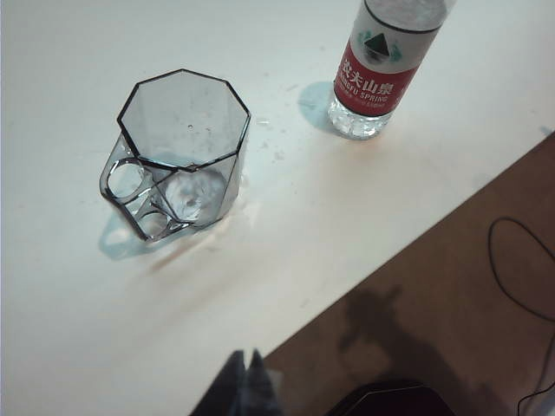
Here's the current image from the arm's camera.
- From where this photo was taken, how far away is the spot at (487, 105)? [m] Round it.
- 0.44 meters
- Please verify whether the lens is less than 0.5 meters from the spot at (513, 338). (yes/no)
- no
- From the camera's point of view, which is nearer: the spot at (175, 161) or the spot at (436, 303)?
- the spot at (175, 161)
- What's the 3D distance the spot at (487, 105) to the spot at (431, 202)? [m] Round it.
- 0.16 meters
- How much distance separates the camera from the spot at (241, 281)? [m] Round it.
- 0.31 meters
